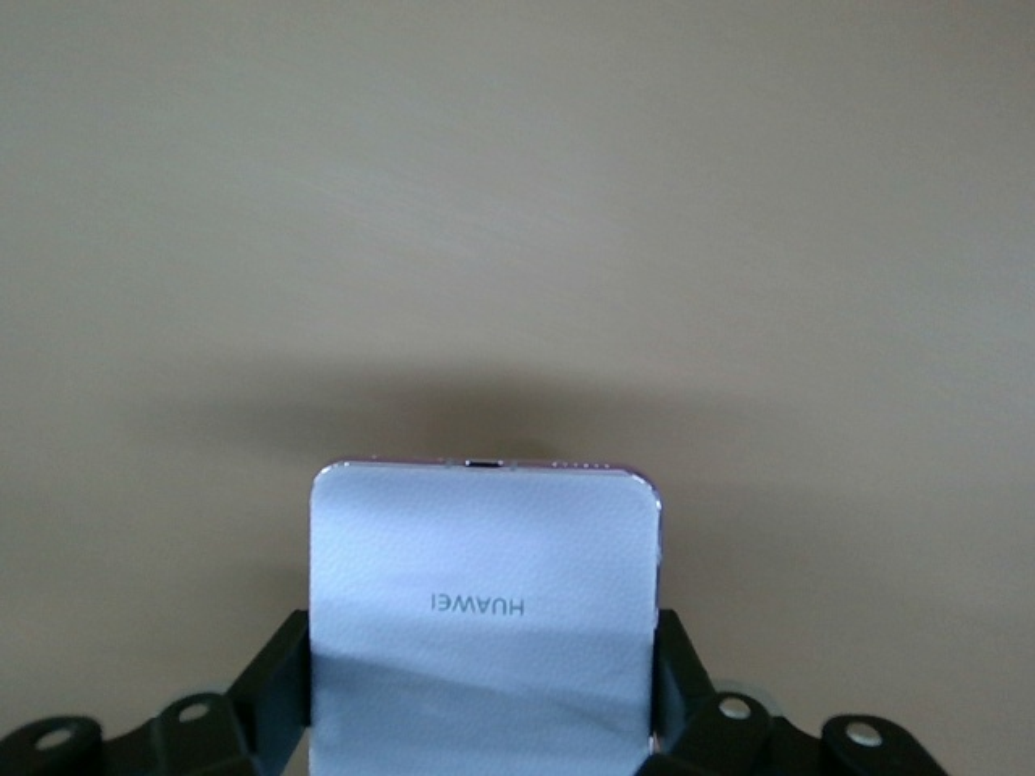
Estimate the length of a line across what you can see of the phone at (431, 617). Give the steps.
Physical size ≈ 7.1 cm
Edge pixels: (309, 617), (655, 617)
Apparent size = 655 − 309 = 346 px
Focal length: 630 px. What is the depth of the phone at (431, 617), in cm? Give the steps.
Distance from the camera = focal length × physical size / apparent size = 630 × 7.1 / 346 = 12.9 cm
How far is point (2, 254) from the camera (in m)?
0.20
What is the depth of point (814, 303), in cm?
21.5
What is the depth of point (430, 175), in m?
0.20
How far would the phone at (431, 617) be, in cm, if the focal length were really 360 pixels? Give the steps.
Distance from the camera = focal length × physical size / apparent size = 360 × 7.1 / 346 = 7.4 cm
